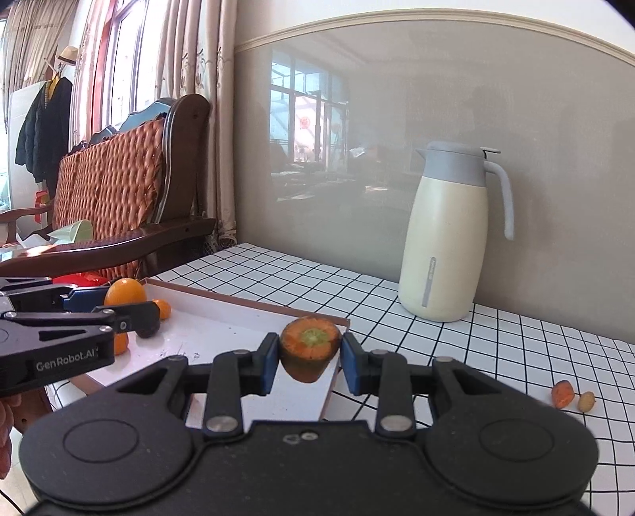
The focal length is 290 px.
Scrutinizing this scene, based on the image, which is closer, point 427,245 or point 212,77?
point 427,245

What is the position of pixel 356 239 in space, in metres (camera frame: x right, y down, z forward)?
(0.100, -0.065, 0.629)

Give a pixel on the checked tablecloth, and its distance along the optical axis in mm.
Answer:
(496, 349), 361 mm

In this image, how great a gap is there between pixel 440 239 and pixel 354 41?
45.9 centimetres

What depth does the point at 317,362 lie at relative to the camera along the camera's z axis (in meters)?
0.127

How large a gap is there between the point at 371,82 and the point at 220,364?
60.4 centimetres

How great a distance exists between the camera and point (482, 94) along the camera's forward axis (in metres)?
0.397

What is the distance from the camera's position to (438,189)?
38.5 cm

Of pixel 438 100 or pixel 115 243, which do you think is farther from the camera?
pixel 115 243

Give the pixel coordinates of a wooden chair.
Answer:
(119, 191)

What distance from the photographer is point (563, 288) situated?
404mm

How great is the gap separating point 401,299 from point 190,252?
0.540 metres

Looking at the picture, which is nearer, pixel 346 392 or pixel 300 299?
pixel 346 392

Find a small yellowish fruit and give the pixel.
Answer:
(586,401)

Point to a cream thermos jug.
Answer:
[449,238]

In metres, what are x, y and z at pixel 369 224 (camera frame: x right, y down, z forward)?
(0.123, -0.095, 0.604)

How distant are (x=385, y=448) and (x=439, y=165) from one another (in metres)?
0.414

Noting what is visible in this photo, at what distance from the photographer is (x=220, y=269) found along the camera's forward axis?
1.981 ft

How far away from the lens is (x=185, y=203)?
711 millimetres

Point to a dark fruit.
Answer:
[148,332]

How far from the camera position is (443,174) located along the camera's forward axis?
0.377 metres

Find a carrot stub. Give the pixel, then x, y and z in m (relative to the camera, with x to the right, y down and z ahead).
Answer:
(310, 347), at (0.000, 0.035, 0.129)

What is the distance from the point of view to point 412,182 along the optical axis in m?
0.528
